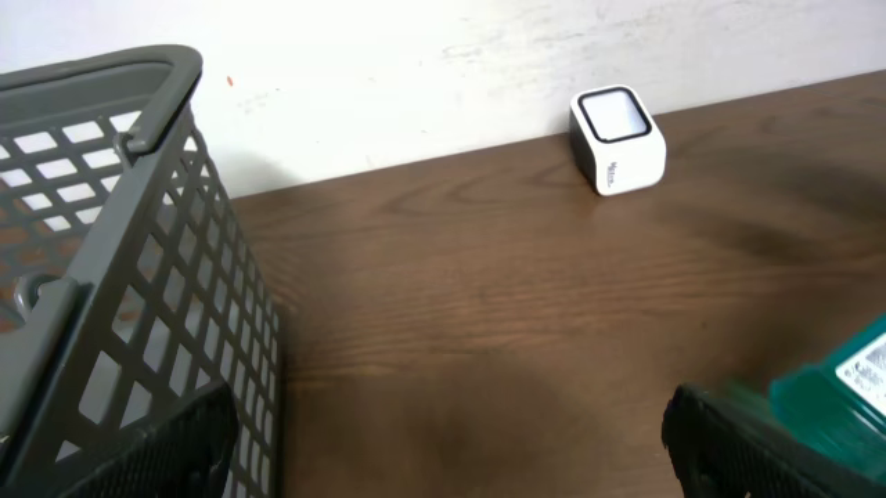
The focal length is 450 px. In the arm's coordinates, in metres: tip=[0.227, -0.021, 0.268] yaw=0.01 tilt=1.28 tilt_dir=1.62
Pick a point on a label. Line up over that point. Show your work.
Label: at (860, 372)
Going straight down, the gripper lands: below the picture
Offset right in the picture ≈ 0.204 m
Offset up in the picture ≈ 0.082 m
Picture right, in the arm's axes = (cos(yaw), sin(yaw)) = (cos(0.01), sin(0.01)) = (1.000, 0.010)
Picture up, in the arm's axes = (-sin(yaw), cos(yaw)) = (-0.010, 1.000)
Move = offset right * picture right + offset up * picture up = 0.204 * (1.000, 0.010) + 0.082 * (-0.010, 1.000) = (0.203, 0.084) m
Goal = tip + move = (0.227, -0.021) + (0.203, 0.084) = (0.430, 0.063) m
Length of the move = sqrt(0.203^2 + 0.084^2) = 0.220 m
Lined up already (within 0.02 m)? 0.220 >= 0.02, so no
